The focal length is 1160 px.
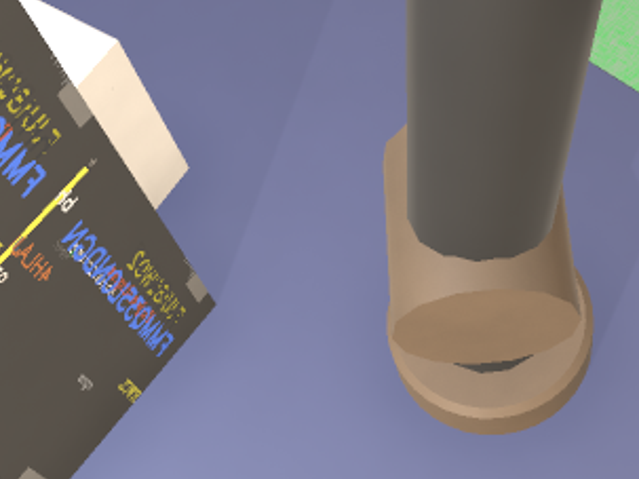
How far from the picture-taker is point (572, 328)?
0.50m

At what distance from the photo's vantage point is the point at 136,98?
0.63m

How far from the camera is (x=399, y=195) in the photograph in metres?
0.51

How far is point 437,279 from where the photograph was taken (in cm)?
47.3

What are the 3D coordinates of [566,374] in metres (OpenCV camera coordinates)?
(0.123, 0.067, 0.575)

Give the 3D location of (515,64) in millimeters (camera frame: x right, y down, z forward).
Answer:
(60, -53, 350)

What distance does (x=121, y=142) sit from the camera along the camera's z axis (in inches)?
25.25

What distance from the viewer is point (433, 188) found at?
0.44 m

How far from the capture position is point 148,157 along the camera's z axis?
0.67 m

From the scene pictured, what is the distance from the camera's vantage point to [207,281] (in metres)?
0.68

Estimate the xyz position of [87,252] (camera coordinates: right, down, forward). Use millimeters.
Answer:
(-105, 5, 542)

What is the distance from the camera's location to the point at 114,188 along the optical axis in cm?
53.3
